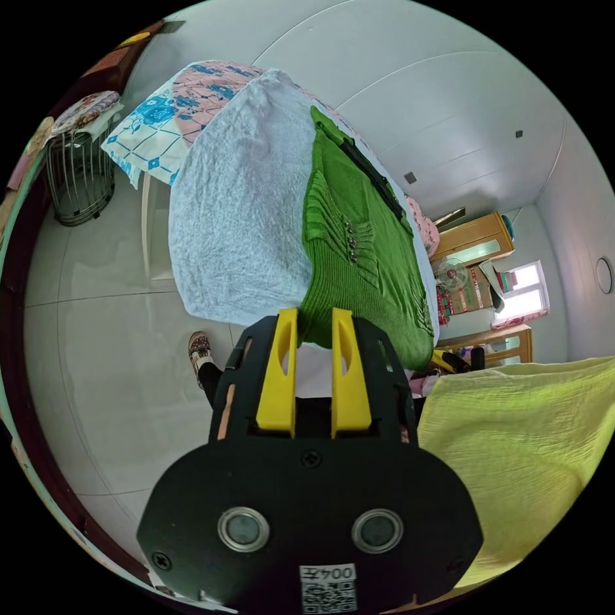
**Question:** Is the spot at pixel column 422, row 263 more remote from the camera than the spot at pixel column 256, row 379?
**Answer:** yes

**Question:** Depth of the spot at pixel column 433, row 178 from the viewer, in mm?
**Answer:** It's about 1491 mm away.

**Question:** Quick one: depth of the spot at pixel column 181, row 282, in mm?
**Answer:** Looks like 193 mm.

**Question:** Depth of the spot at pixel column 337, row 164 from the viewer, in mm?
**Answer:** 373 mm from the camera.

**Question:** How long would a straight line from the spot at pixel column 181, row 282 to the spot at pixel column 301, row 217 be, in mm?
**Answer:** It comes to 176 mm.

